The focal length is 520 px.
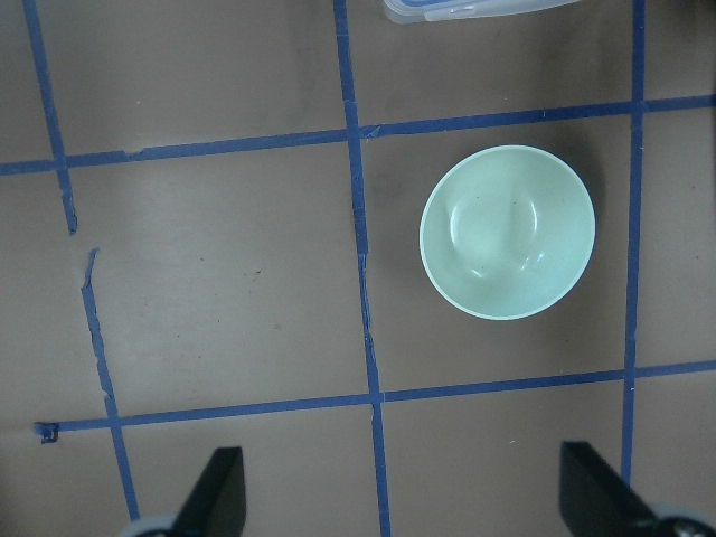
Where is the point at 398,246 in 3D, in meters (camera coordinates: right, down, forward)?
(0.034, -0.019, 0.459)

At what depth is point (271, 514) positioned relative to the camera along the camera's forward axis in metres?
0.52

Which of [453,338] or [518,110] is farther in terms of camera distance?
[453,338]

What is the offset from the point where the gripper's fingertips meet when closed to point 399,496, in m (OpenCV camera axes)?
(0.027, 0.167, 0.353)

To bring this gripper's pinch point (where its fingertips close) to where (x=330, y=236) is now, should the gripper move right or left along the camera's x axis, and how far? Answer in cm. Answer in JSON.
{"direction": "left", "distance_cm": 3.8}

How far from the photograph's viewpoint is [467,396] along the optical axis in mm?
491

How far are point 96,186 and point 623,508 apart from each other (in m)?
0.45

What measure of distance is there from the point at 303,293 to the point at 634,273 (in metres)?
0.30

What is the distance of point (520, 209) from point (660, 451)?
0.28 meters

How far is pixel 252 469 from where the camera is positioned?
0.51m

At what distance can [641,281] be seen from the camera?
1.538ft

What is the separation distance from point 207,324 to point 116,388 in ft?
0.35

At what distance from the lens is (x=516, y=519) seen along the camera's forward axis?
521 mm

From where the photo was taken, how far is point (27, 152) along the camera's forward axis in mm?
434

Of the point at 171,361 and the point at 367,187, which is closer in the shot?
the point at 367,187

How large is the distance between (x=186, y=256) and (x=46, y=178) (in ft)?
0.43

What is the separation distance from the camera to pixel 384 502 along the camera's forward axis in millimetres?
515

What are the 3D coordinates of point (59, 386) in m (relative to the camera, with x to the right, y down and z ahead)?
(-0.279, 0.110, 0.482)

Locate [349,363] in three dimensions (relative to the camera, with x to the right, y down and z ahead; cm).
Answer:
(-1.0, 8.8, 48.2)

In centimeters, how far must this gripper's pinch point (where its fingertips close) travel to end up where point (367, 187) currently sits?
31.4

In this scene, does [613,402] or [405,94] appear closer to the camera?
[405,94]

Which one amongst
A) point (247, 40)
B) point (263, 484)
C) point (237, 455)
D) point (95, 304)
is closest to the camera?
point (237, 455)

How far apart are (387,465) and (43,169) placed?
0.41m

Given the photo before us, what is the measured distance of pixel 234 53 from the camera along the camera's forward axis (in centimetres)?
42.0

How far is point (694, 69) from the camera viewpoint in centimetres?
42.8

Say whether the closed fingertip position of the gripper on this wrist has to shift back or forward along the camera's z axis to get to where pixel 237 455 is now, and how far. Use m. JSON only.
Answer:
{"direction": "back", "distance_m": 0.018}

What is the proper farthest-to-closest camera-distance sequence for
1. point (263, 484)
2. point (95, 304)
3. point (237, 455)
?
1. point (263, 484)
2. point (95, 304)
3. point (237, 455)
